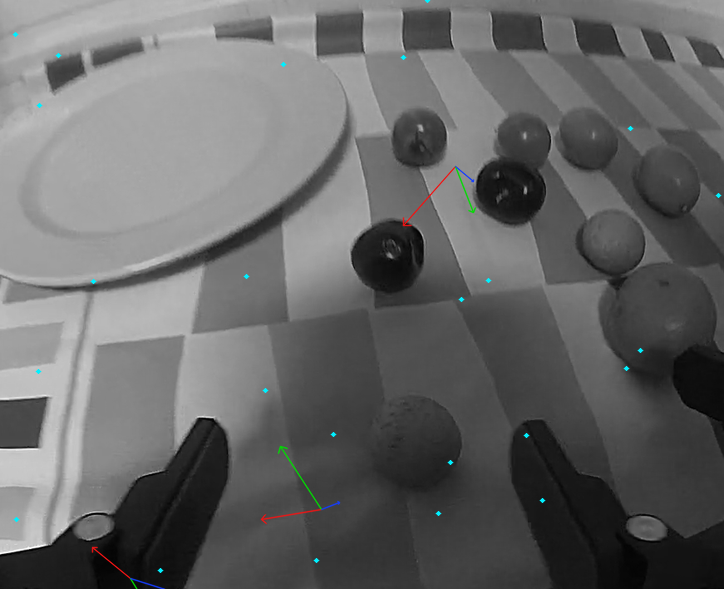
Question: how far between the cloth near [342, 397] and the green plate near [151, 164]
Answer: 16 centimetres

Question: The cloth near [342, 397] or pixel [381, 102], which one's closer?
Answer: the cloth near [342, 397]

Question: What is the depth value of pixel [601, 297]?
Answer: 19 centimetres

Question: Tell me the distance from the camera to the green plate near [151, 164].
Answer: 24 centimetres

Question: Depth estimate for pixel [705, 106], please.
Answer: 30 centimetres

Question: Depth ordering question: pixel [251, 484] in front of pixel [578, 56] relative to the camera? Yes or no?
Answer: yes

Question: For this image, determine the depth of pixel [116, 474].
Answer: 15 centimetres

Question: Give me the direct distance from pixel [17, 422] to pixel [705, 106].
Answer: 46 centimetres

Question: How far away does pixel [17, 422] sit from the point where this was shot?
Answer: 16 centimetres

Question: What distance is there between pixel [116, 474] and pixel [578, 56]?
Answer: 40 centimetres

